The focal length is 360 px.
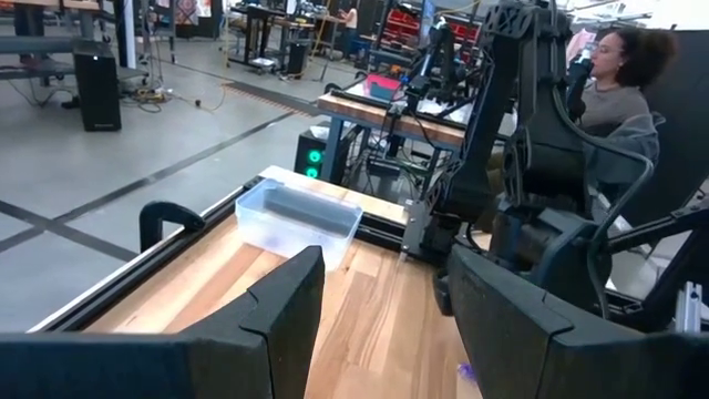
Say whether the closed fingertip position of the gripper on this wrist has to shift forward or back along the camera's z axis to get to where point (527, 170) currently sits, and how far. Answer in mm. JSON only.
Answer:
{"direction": "forward", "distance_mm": 235}

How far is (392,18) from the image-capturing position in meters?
3.161

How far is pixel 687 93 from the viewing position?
2885 millimetres

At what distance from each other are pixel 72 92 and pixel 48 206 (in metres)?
1.949

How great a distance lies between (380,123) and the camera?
1627 millimetres

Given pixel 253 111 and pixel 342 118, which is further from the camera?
pixel 253 111

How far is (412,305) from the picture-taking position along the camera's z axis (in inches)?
20.88

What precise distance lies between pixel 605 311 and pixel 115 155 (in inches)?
118.62

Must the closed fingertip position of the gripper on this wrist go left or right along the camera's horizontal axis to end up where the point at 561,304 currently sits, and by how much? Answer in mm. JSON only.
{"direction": "right", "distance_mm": 30}

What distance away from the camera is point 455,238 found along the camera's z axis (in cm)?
60.8

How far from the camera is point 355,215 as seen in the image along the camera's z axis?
63.2 centimetres

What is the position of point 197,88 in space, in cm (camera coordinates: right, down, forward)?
(-197.8, -142.2, 443.8)

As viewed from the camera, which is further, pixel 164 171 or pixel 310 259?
pixel 164 171

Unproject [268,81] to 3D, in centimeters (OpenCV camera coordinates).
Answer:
(-133.4, -183.1, 541.9)

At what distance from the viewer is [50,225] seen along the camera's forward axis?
1.772 m

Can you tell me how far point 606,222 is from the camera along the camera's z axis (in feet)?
0.969

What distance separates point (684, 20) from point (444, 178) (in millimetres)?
4656

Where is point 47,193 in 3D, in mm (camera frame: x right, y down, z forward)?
(-1749, -51, 2003)

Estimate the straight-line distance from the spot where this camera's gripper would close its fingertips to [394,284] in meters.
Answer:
0.469

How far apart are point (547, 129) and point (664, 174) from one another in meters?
3.521

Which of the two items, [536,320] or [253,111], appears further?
[253,111]

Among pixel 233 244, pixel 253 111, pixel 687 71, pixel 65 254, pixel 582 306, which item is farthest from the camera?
pixel 253 111

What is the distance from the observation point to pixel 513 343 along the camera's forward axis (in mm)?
71

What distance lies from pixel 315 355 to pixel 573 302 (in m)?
0.276

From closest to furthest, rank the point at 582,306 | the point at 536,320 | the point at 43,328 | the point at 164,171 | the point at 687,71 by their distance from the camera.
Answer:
the point at 536,320
the point at 582,306
the point at 43,328
the point at 164,171
the point at 687,71

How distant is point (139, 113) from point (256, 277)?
3547 millimetres

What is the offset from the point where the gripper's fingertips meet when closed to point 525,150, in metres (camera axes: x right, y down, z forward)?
(0.158, -0.071, 0.247)
